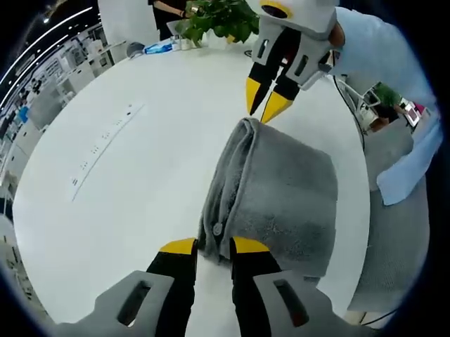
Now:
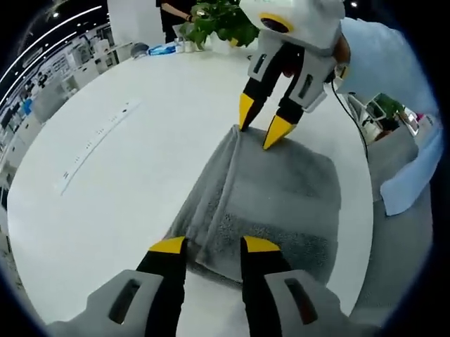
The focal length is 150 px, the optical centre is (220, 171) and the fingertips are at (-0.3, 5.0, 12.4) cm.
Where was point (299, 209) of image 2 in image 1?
[300, 201]
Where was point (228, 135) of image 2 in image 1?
[239, 128]
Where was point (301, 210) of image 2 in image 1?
[302, 202]
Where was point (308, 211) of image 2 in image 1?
[308, 203]
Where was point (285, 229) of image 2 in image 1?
[290, 220]
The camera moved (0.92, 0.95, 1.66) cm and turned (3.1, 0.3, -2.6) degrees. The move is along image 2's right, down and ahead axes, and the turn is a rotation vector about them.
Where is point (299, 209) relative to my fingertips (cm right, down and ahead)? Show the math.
In image 1: (300, 201)
Lens distortion: too large to triangulate
Estimated depth ~ 14.0 cm
Right of the camera ~ 8.3 cm
Down from the camera ~ 4.1 cm
From the fingertips = (right, down, depth) - fingertips = (8.3, 4.1, 14.0) - (-0.3, 5.0, 12.4) = (8.6, -0.9, 1.6) cm
Between the fingers? no
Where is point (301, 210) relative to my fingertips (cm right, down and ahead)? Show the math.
In image 1: (302, 202)
Lens distortion: too large to triangulate
Estimated depth ~ 14.0 cm
Right of the camera ~ 8.6 cm
Down from the camera ~ 4.2 cm
From the fingertips = (right, down, depth) - fingertips = (8.6, 4.2, 14.0) - (-0.3, 5.0, 12.4) = (8.9, -0.8, 1.6) cm
Between the fingers? no
